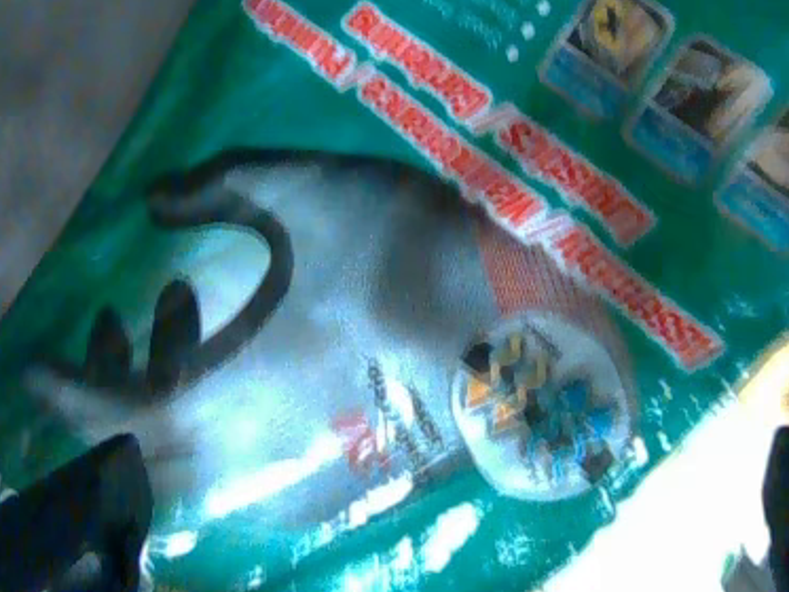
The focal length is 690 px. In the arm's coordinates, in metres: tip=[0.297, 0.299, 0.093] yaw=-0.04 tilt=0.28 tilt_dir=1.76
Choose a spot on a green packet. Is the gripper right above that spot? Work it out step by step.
Green packet: at (400, 356)
Where the gripper would land: (467, 382)
Gap right in the picture ≈ -0.013 m
Gap up in the picture ≈ 0.003 m
Picture right, in the arm's axes = (cos(yaw), sin(yaw)) = (cos(-0.04), sin(-0.04)) = (0.999, -0.040)
Picture up, in the arm's axes = (-sin(yaw), cos(yaw)) = (0.040, 0.999)
Move = gap right * picture right + gap up * picture up = -0.013 * (0.999, -0.040) + 0.003 * (0.040, 0.999) = (-0.013, 0.004) m
New position = tip + move = (0.297, 0.299) + (-0.013, 0.004) = (0.284, 0.303) m
Distance to move = sqrt((-0.013)^2 + 0.004^2) = 0.014 m
Lined up (within 0.02 m)? 0.014 < 0.02, so yes
